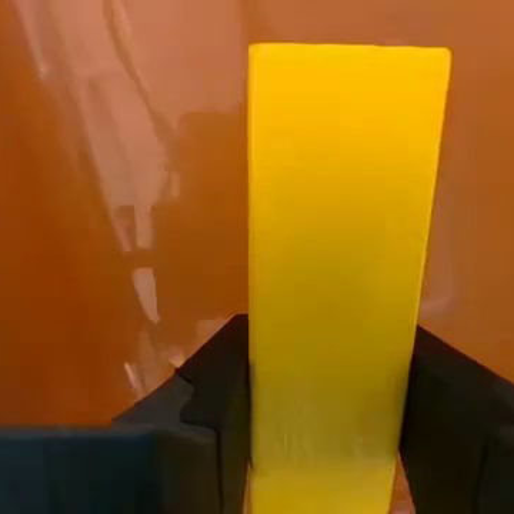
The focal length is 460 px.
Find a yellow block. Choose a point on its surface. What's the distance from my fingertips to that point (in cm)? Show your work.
Where the fingertips would meet: pixel (318, 342), depth ≈ 11.0 cm
Yellow block: pixel (346, 99), depth ≈ 6.6 cm
Ahead = object depth − fingertip depth = 6.6 − 11.0 = -4.4 cm
Right of the fingertips ≈ 0.0 cm
Down from the fingertips ≈ -4.2 cm
Distance = √(ahead² + right² + down²) = √((-4.4)² + 0.0² + (-4.2)²) = 6.1 cm
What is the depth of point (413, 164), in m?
0.07
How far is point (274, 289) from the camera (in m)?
0.08
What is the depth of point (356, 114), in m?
0.07
